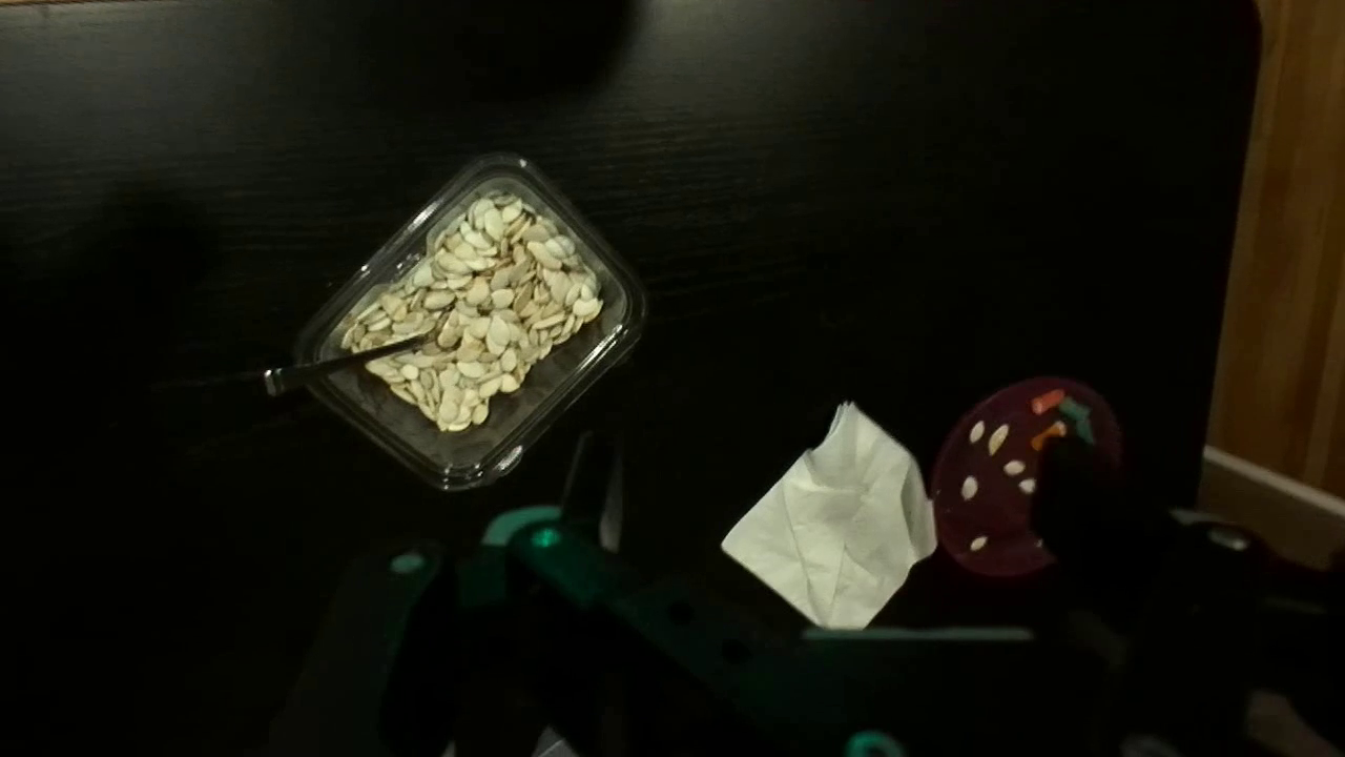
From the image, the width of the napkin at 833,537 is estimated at 15.0 centimetres.
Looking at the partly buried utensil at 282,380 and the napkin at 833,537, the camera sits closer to the partly buried utensil.
